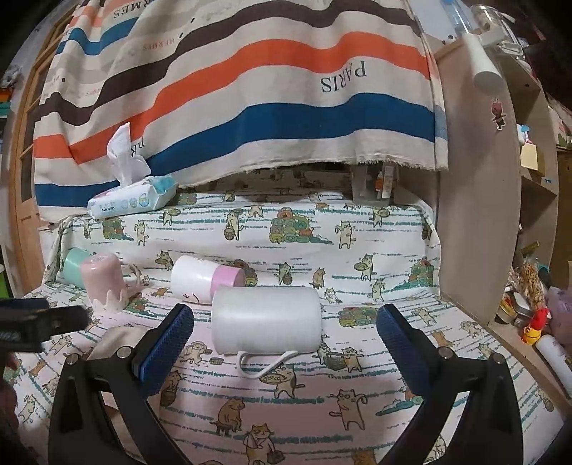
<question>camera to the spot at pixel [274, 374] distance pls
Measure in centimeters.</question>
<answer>approximately 20.4 centimeters</answer>
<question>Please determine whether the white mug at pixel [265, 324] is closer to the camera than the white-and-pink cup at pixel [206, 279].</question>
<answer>yes</answer>
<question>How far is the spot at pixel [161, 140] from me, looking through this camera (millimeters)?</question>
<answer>approximately 399 millimeters</answer>
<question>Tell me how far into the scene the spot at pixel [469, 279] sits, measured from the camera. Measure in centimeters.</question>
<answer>approximately 28.3 centimeters</answer>
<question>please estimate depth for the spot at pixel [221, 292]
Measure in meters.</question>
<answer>approximately 0.221 meters</answer>
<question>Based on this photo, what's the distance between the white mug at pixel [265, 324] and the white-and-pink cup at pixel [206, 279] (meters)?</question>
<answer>approximately 0.150 meters</answer>
